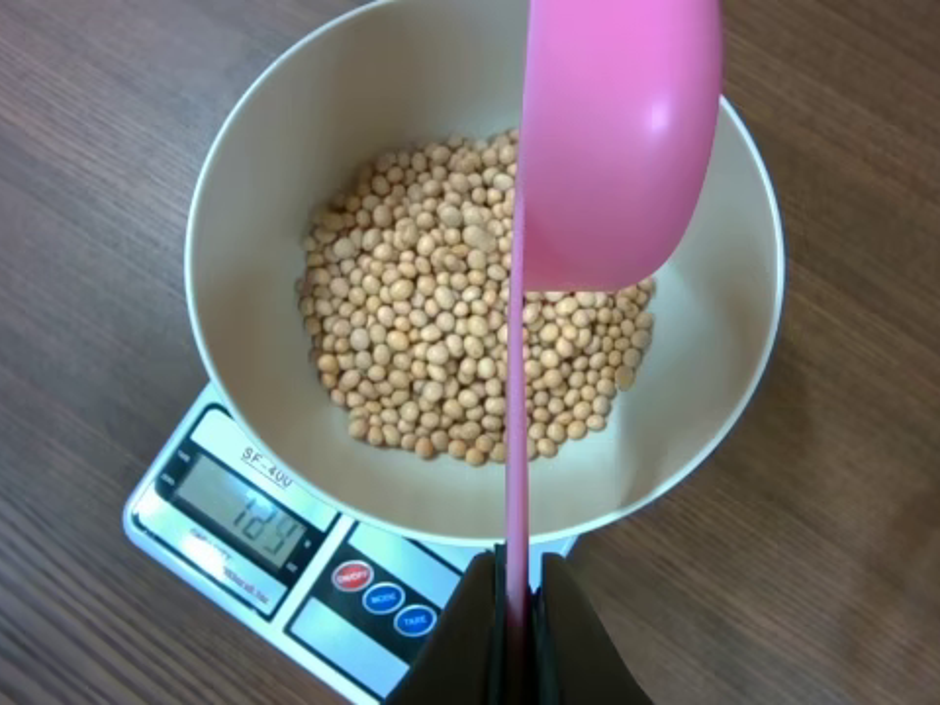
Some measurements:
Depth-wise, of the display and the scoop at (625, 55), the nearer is the scoop.
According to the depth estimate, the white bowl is 0.214 meters from the camera.
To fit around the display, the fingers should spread 0.018 meters.
